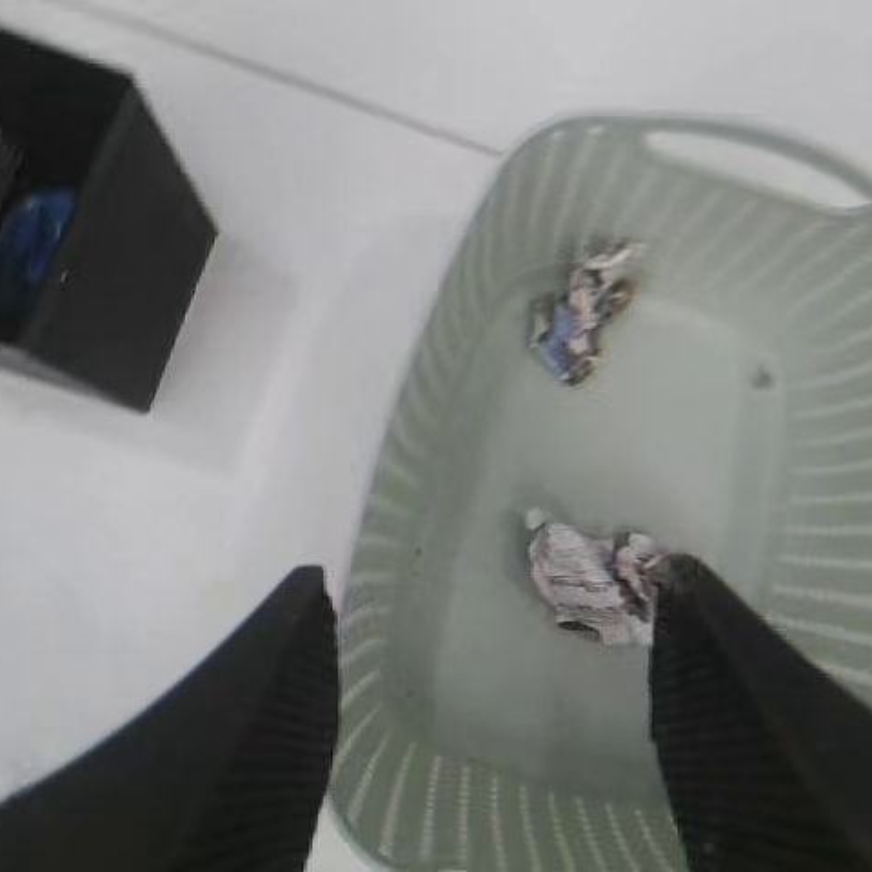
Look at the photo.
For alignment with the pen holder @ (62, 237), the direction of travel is left.
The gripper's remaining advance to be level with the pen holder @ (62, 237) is 0.113m.
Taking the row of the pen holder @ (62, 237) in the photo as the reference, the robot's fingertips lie below it.
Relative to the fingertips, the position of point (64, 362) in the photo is higher.
